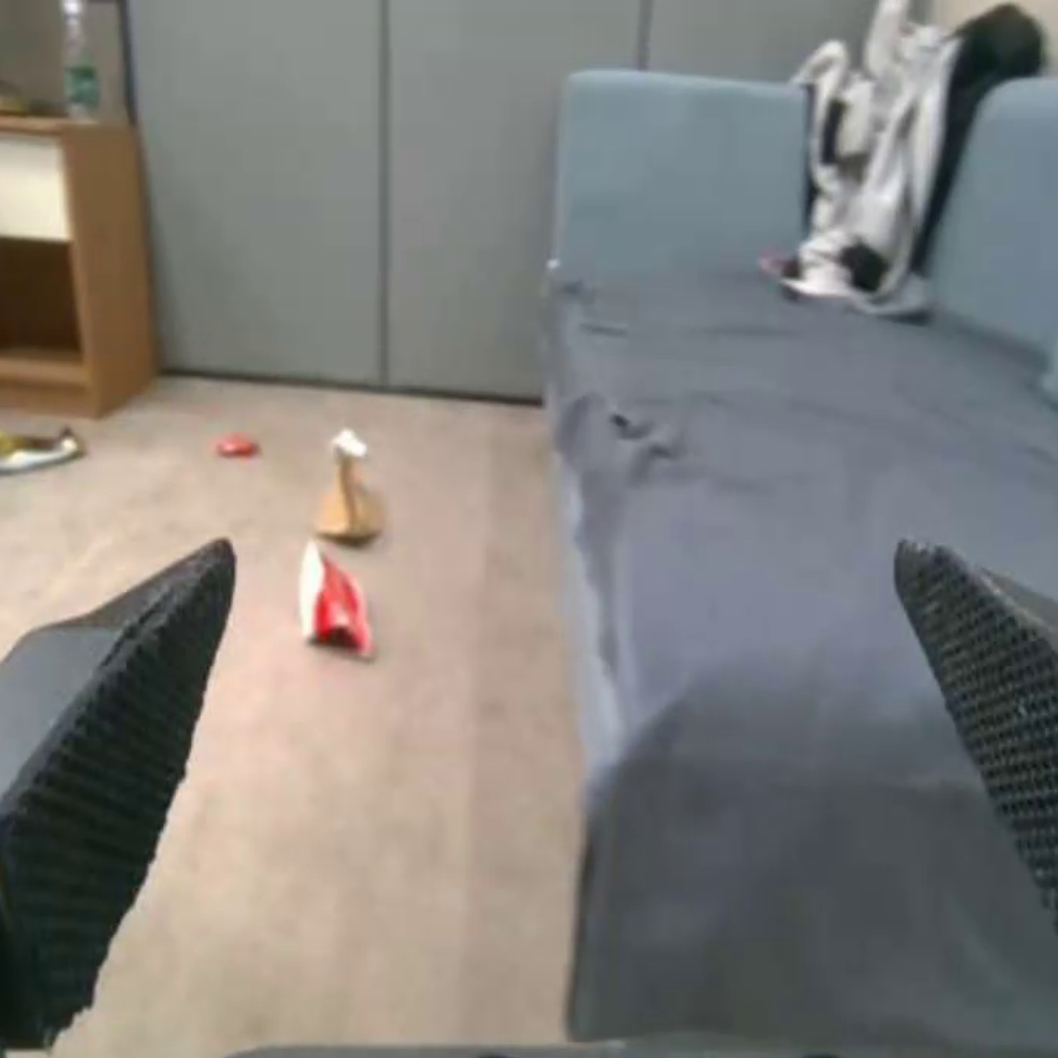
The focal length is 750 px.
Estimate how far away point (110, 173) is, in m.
1.555
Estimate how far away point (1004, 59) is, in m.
1.154
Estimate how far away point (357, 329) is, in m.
1.805
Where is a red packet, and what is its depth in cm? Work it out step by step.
Position in the image: (335, 606)
Opposite edges: (299, 601), (366, 601)
Span in the image = 366 − 299 = 67 px
Real span ≈ 8.2 cm
Depth = focal length × real span ÷ span in the image = 750 × 8.2 ÷ 67 = 91.8 cm
